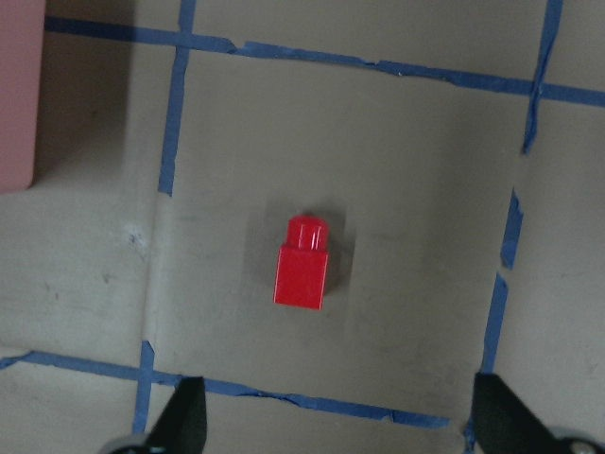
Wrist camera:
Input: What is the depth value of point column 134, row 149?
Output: ~30.1 cm
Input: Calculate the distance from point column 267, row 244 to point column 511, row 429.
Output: ~20.8 cm
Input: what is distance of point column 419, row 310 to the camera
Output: ~30.5 cm
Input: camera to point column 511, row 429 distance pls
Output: ~11.8 cm
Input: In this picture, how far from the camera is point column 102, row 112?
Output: ~29.9 cm
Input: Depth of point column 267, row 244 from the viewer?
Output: ~30.4 cm
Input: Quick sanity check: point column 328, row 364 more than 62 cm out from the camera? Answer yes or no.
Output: No
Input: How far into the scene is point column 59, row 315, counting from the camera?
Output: ~31.7 cm
